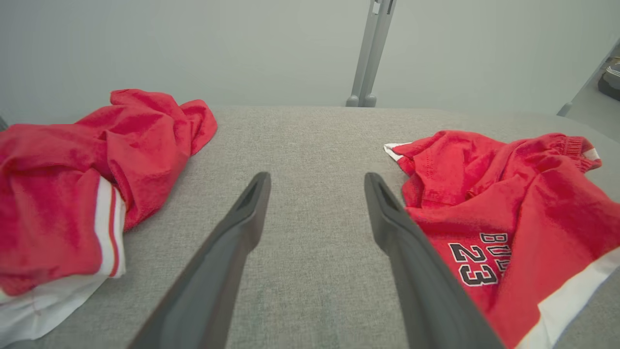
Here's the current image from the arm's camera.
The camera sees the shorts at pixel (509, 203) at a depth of 8 in.
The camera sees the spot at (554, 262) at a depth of 7 in.
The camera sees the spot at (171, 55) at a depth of 21 in.
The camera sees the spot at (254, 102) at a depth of 26 in.
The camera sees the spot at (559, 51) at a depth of 27 in.
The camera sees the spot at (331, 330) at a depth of 6 in.
